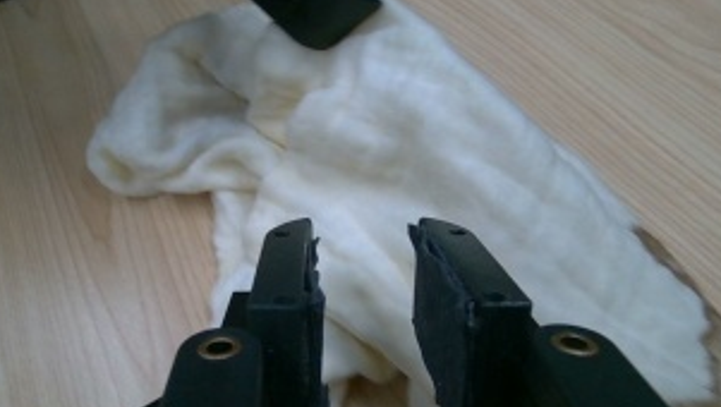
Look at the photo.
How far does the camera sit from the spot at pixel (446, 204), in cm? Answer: About 11 cm
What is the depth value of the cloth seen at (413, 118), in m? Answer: About 0.13 m
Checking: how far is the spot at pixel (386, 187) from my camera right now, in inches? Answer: About 5 in
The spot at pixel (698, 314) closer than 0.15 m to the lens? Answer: Yes
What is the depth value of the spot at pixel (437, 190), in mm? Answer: About 113 mm
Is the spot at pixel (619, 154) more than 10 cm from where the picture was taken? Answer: Yes
